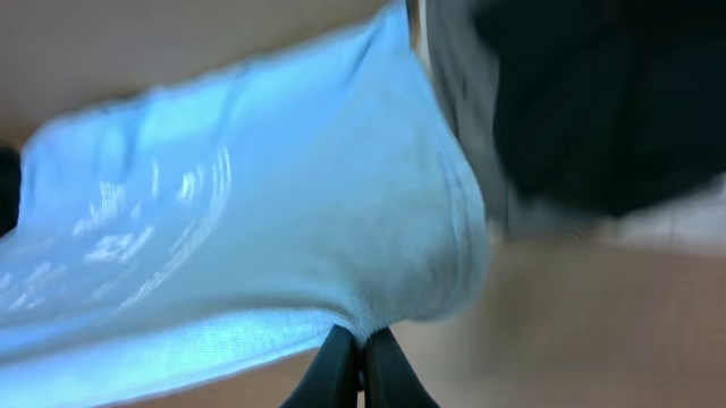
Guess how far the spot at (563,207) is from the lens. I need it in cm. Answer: 25.9
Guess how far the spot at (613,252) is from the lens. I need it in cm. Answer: 31.9
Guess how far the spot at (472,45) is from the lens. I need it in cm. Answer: 28.9
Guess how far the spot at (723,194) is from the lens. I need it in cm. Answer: 27.4
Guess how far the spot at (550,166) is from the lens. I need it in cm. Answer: 24.9
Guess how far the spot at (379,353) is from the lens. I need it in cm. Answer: 7.1
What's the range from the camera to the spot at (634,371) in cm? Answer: 30.5
